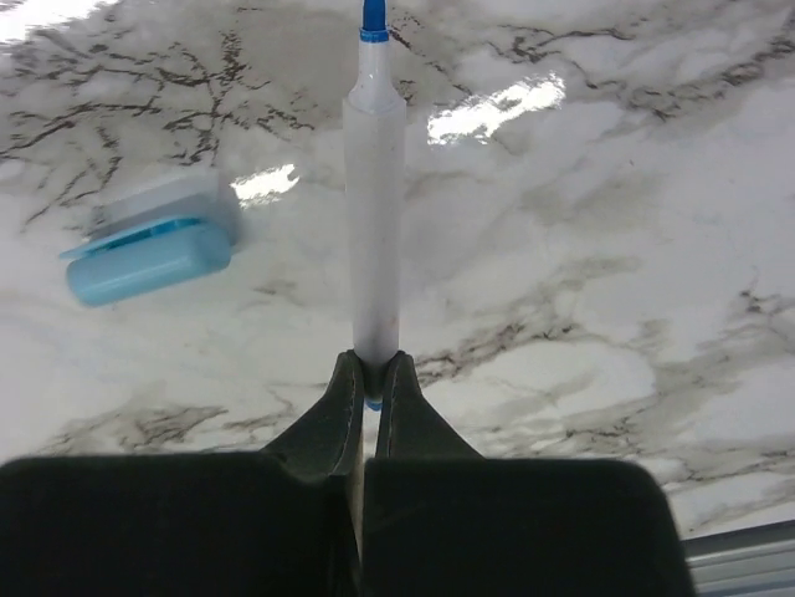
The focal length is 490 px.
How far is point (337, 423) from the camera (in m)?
0.090
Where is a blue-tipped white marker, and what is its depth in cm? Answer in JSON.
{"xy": [374, 108], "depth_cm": 9.0}
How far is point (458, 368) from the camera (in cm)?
19.2
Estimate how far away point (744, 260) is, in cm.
16.8
